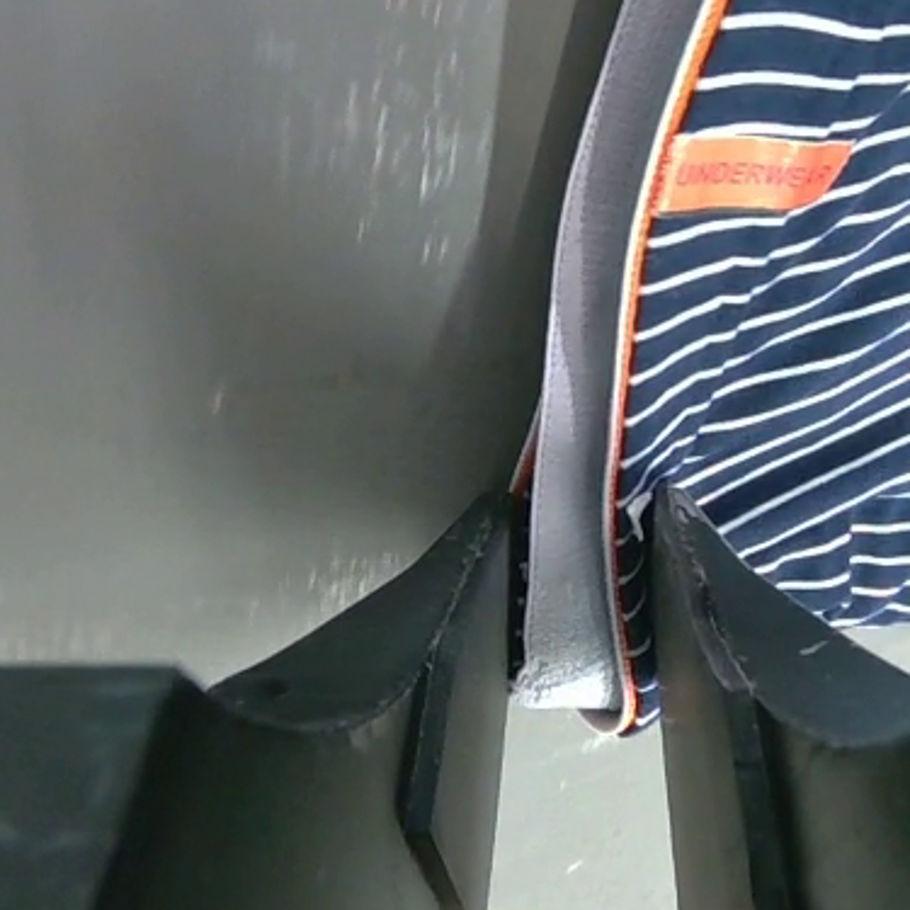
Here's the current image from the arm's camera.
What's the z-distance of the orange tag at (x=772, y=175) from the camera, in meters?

0.138 meters.

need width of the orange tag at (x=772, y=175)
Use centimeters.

1.0 centimeters

